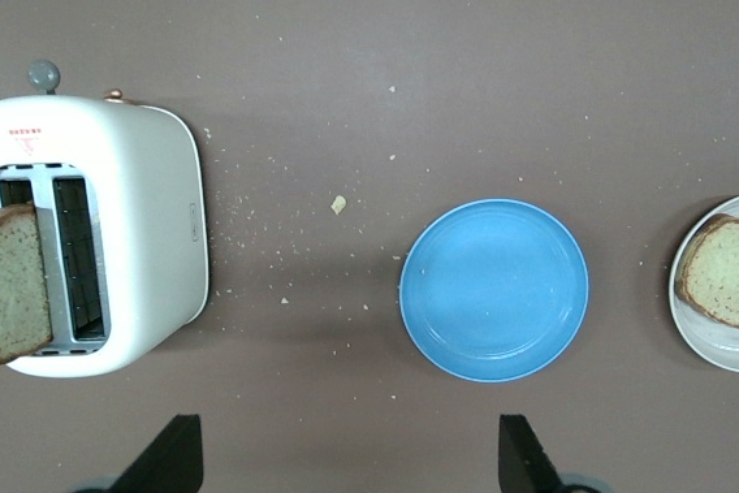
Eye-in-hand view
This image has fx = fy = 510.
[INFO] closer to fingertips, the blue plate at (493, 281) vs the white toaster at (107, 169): the white toaster
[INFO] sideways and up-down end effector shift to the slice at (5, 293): left: 10.0 inches, then up: 0.2 inches
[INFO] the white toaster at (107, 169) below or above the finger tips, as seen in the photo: above
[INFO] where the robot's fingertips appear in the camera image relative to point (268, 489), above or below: above
